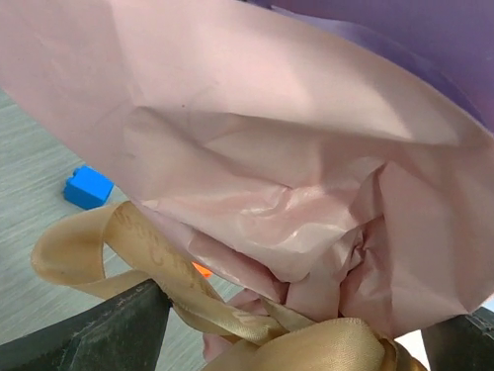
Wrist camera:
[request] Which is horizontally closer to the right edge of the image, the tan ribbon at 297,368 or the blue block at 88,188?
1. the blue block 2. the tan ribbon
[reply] 2
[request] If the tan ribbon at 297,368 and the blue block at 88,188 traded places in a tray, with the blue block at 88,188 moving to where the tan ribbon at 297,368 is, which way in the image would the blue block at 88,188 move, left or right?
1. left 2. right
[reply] 2
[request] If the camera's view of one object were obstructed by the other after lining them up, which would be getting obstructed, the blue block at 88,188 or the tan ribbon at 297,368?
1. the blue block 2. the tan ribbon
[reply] 1
